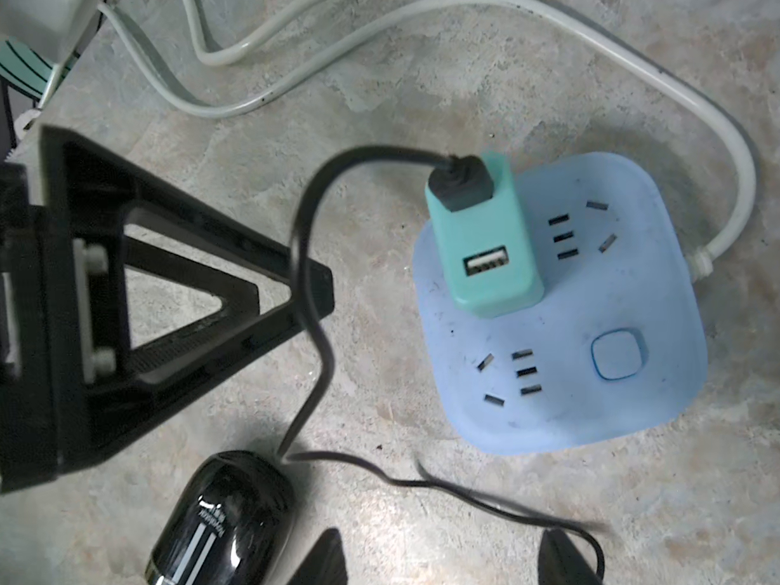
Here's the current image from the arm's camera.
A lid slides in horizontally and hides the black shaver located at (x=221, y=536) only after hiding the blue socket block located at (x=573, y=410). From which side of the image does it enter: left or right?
right
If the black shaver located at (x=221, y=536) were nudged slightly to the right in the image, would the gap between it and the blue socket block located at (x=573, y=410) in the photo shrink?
yes
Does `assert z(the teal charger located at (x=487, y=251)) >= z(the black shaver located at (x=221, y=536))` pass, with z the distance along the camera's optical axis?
no
